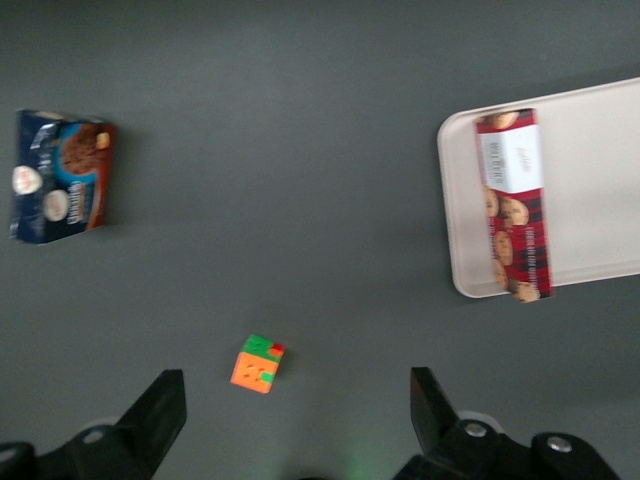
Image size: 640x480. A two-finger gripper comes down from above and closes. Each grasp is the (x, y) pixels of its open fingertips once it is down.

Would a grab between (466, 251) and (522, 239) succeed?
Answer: No

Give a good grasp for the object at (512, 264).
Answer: [[480, 187], [550, 200]]

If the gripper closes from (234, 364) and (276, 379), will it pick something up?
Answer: Yes

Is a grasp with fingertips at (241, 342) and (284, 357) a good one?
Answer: Yes

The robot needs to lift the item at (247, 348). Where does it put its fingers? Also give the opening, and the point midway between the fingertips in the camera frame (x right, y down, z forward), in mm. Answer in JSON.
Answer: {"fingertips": [[234, 353], [282, 370]], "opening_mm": 78, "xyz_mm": [-99, 181, 600]}

